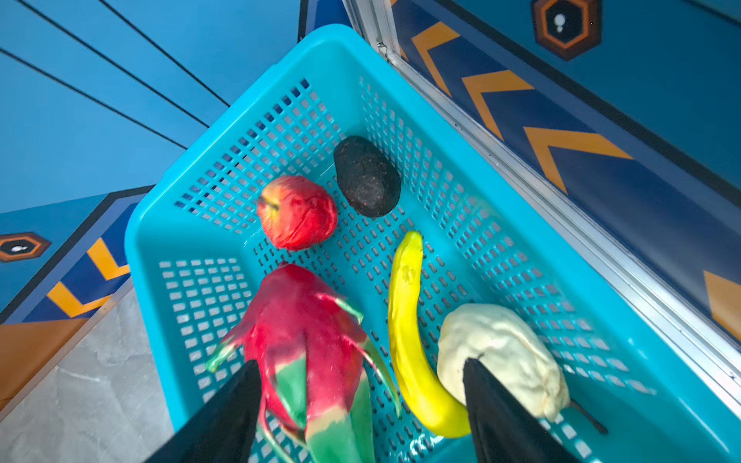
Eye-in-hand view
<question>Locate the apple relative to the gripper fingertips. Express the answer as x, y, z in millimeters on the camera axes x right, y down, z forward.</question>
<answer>(-56, -63, 133)</answer>
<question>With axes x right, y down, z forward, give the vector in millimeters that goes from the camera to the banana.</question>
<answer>(56, 131, 198)</answer>
